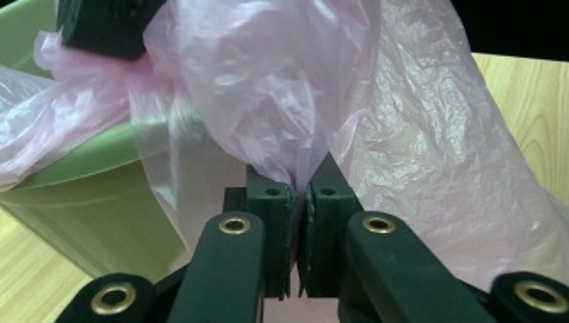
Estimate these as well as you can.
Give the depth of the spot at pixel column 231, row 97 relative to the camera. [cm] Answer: about 9.4 cm
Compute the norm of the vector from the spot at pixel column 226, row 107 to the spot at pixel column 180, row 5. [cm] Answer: about 2.8 cm
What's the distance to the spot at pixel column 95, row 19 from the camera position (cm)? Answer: about 8.7 cm
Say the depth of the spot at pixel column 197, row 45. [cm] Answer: about 9.1 cm
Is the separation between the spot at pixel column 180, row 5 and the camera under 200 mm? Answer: yes
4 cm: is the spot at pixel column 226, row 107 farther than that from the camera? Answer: yes
